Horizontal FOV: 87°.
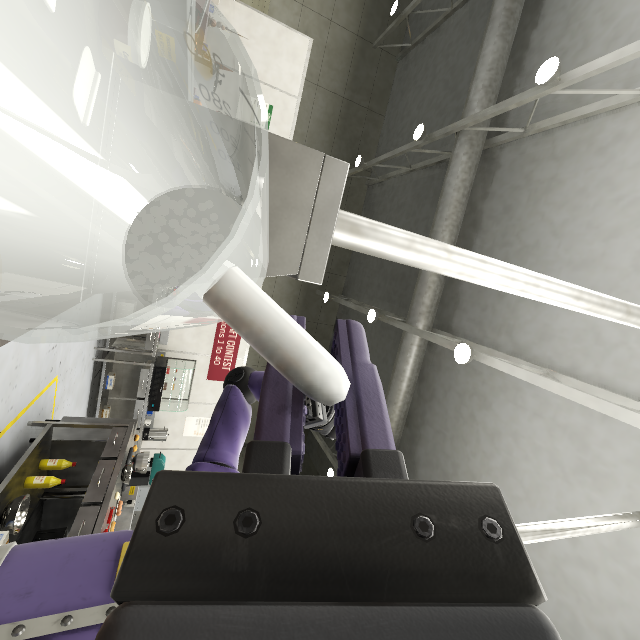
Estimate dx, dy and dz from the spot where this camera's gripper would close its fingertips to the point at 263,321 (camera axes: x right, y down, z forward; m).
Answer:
(-0.012, -0.005, -0.058)

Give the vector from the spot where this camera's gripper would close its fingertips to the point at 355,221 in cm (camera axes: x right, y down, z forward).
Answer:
(14.7, -41.1, 126.0)

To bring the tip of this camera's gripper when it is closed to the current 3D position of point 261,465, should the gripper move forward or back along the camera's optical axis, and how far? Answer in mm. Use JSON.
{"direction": "back", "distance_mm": 56}

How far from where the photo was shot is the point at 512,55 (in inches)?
399.78

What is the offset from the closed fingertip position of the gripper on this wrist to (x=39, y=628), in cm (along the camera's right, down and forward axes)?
(-25.4, 27.5, 17.7)

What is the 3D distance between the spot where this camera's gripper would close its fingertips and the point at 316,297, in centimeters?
1773.2

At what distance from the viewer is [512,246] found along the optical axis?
9.108m

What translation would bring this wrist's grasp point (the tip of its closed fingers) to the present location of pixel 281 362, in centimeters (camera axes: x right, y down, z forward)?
(-0.8, 0.4, -5.7)

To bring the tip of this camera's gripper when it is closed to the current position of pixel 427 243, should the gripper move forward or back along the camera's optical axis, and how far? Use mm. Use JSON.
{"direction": "forward", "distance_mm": 1406}

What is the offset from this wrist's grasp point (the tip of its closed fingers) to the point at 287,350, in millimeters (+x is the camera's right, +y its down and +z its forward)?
(-6, 1, -58)

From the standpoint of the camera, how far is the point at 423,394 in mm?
11325

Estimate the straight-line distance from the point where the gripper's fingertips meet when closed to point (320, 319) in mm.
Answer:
18043

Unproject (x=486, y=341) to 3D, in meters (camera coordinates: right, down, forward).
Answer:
(4.624, 0.597, 9.383)

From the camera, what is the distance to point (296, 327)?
7.6cm

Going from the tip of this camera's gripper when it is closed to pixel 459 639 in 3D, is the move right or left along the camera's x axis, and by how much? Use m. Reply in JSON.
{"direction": "right", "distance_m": 0.021}

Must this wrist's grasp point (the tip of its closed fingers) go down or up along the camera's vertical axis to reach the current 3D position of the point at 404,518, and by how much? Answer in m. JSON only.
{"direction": "down", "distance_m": 0.031}

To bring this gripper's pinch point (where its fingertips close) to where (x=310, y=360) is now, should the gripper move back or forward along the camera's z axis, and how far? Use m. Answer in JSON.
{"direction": "back", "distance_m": 0.057}

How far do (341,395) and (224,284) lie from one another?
3.7 centimetres
